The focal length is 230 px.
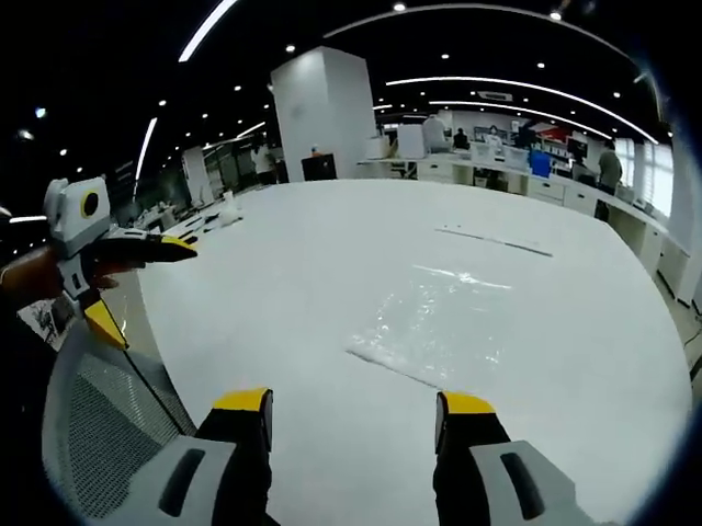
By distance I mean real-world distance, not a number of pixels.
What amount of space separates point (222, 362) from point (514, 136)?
645.4 centimetres

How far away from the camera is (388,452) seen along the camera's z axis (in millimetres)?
153

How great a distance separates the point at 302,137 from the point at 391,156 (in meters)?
1.123

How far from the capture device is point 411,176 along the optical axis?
2959 mm

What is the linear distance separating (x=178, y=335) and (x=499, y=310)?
0.497 m

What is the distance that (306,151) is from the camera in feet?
8.197

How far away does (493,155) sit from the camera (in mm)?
1630

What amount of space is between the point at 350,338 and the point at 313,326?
56mm

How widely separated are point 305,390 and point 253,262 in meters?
0.356

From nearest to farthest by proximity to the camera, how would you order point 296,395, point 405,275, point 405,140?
point 296,395 → point 405,275 → point 405,140

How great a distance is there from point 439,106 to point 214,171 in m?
5.721

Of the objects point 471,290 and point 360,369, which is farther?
point 471,290

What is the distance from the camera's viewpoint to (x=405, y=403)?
0.192m

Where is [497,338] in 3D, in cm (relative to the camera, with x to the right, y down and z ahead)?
(17.6, 7.1, 23.4)

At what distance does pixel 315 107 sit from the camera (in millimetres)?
2095

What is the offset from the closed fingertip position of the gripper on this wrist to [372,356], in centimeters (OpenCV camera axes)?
(1.1, 3.0, 11.7)

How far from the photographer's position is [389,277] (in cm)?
37.1

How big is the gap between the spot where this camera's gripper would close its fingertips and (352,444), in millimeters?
95

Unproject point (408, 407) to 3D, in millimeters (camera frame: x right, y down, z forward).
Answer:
(53, 119, 188)

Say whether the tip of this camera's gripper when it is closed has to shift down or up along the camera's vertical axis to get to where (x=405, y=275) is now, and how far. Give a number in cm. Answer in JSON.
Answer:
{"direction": "up", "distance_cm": 6.1}

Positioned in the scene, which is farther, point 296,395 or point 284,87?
point 284,87

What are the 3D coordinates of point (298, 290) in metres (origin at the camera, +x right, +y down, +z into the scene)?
(-0.086, 0.019, 0.370)

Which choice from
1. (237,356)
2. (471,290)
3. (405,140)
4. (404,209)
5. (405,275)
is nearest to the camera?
(237,356)

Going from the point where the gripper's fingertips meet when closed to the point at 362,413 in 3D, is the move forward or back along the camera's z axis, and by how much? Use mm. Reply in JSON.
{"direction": "forward", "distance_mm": 61}

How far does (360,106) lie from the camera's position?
2.290 m

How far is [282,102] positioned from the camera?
7.471 ft

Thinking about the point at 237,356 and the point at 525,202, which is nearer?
the point at 237,356
